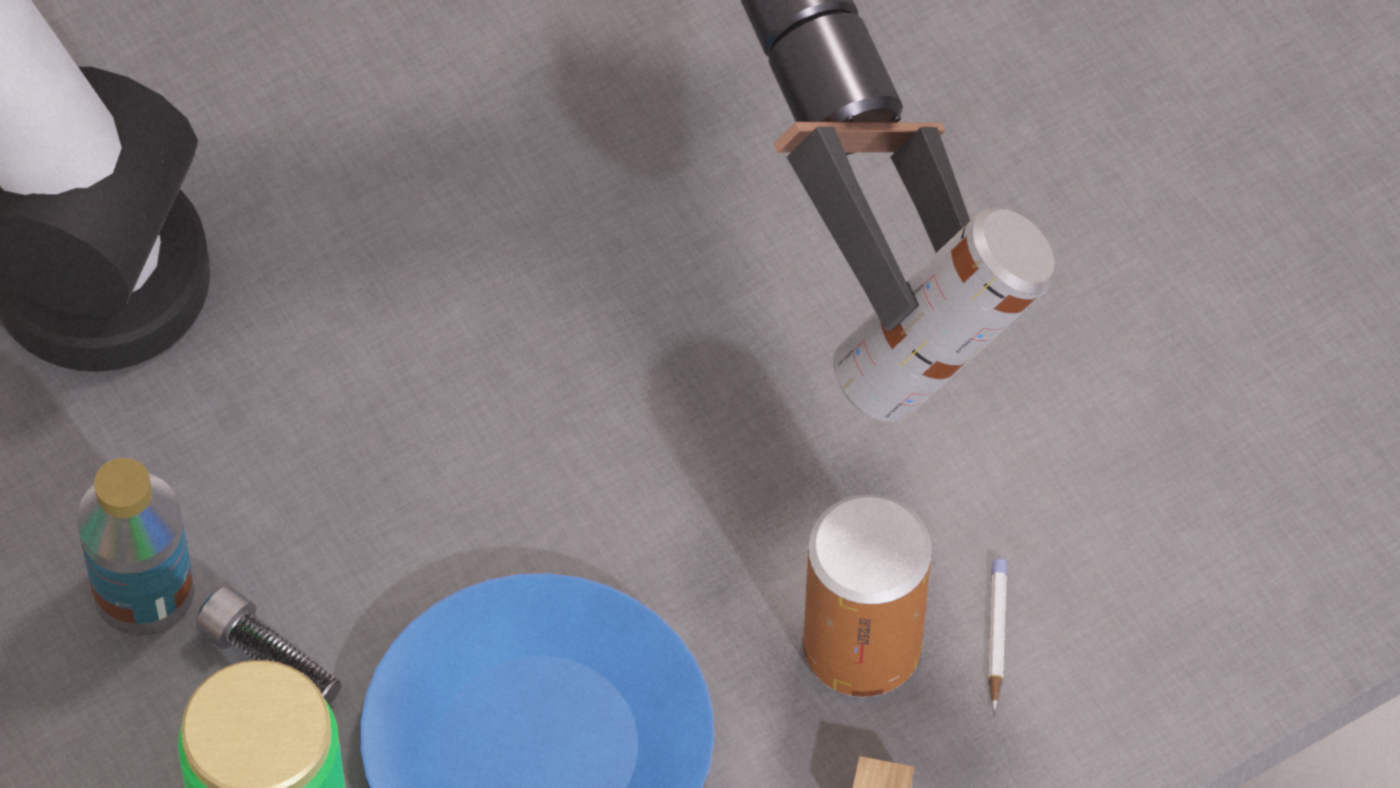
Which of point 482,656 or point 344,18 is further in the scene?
point 344,18

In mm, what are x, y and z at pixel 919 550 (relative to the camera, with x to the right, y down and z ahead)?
(117, 84, 2614)

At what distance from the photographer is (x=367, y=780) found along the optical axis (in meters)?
2.68

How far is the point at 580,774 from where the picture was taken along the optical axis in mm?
2677

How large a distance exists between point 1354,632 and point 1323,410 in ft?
0.47

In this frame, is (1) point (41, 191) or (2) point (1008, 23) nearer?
(1) point (41, 191)

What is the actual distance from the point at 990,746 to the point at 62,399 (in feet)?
1.86

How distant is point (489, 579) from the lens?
2.74 metres

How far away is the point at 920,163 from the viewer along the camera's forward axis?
2611 millimetres

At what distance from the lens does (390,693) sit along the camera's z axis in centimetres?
268.5

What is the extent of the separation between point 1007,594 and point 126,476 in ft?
1.63

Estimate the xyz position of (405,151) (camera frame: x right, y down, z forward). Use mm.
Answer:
(-173, -143, 2880)

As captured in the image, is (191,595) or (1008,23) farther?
(1008,23)

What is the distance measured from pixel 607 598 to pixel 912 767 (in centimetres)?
19.8

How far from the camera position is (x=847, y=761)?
268.7 centimetres

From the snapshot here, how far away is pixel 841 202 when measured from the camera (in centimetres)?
255.3

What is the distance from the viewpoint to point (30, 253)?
2.72m
